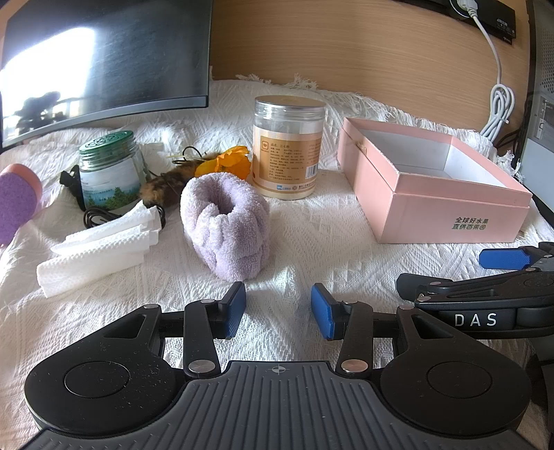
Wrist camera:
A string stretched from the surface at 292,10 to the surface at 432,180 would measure 38.0 centimeters.
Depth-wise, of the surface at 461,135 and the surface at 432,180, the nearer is the surface at 432,180.
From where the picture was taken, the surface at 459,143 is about 31.5 centimeters away.
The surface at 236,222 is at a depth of 15.1 centimeters.
